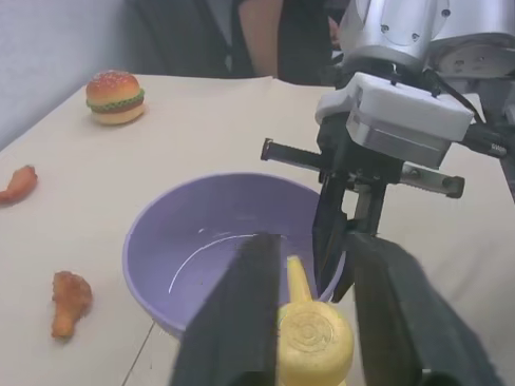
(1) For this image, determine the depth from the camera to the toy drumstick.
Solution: Approximately 379 mm.
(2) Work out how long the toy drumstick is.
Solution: Somewhere around 63 mm.
